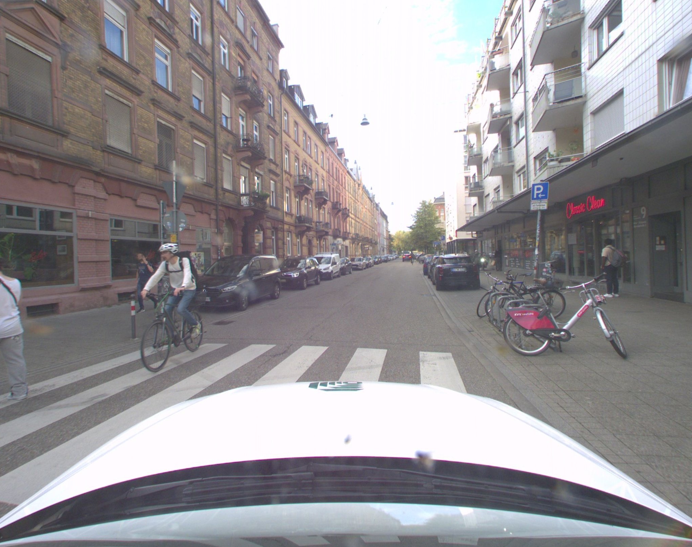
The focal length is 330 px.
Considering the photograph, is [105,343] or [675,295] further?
[675,295]

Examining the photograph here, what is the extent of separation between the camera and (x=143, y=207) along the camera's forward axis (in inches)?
485

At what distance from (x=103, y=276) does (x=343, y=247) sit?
132 feet

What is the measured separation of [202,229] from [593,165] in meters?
15.4

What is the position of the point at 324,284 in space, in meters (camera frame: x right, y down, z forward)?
(-1.30, 0.62, 18.91)

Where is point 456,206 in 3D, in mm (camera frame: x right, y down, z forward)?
(15372, -9391, 46677)

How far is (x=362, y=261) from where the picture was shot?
36.8 metres

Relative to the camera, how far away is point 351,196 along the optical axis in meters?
56.8

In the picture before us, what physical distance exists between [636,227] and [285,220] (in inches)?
861

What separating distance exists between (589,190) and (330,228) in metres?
31.7

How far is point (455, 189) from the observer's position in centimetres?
4637

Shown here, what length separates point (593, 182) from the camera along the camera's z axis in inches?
416

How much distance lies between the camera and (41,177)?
337 inches

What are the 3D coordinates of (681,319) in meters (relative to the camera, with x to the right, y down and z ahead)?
(6.50, 0.87, 6.75)

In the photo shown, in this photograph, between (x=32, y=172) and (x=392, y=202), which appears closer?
(x=32, y=172)

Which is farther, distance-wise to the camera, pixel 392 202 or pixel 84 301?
pixel 392 202

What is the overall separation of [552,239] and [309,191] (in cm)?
2061

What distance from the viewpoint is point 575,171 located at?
923 centimetres

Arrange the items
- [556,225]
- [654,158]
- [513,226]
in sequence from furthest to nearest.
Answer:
1. [513,226]
2. [556,225]
3. [654,158]

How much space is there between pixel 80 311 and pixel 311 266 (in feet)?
34.1

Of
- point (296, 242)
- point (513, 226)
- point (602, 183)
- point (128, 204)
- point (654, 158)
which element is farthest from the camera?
point (296, 242)

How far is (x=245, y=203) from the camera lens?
20507 mm

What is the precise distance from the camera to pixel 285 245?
26626mm
